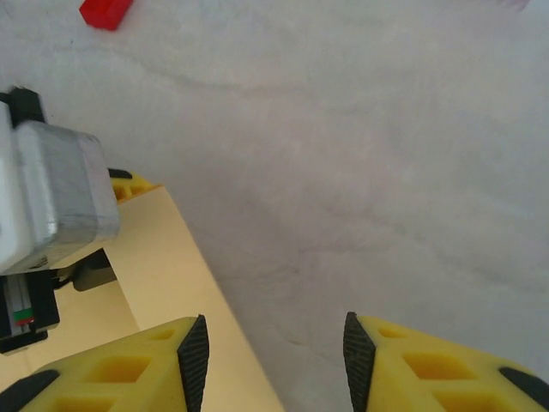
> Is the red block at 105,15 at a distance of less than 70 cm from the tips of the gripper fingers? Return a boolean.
True
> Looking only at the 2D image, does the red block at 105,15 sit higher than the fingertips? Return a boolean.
True
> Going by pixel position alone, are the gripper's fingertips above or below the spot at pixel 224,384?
Above
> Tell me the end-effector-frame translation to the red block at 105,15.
Left 17.7 cm, up 9.9 cm and forward 33.7 cm
